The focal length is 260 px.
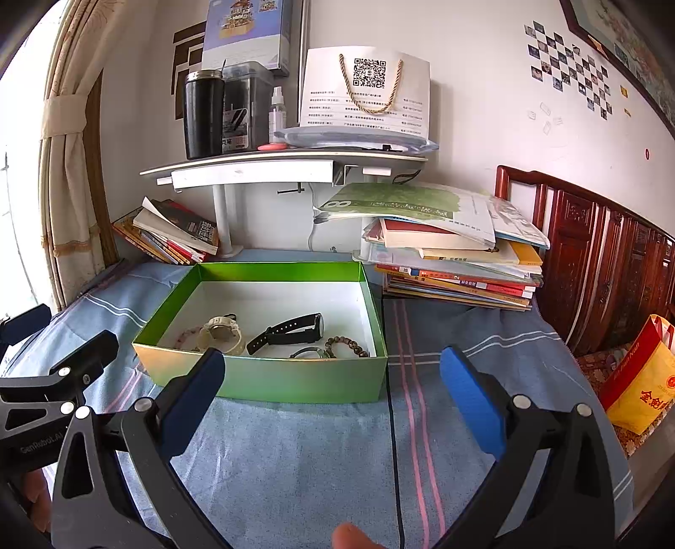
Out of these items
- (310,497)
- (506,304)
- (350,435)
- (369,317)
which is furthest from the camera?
(506,304)

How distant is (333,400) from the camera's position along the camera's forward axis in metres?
0.25

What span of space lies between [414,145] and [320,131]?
0.433 feet

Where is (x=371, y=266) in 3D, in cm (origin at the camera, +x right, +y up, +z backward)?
(8.2, 1.6, -56.2)

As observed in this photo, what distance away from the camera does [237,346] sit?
300 mm

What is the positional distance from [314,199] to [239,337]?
1.313 feet

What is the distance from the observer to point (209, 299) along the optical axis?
416 millimetres

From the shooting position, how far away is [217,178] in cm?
31.4

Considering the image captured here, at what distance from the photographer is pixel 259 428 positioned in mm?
225

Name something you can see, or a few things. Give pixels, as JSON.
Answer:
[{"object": "silver watch", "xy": [310, 353]}, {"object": "yellow bag", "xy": [641, 380]}]

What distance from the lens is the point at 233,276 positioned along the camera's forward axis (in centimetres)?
40.6

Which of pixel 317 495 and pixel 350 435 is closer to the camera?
pixel 317 495

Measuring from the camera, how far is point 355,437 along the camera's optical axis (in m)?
0.22

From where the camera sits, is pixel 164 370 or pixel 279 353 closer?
pixel 164 370

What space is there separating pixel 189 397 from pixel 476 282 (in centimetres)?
44.1

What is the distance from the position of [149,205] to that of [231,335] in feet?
1.23

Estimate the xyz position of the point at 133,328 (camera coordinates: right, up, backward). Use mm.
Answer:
(-339, -92, -336)

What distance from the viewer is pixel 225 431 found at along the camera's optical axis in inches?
8.49
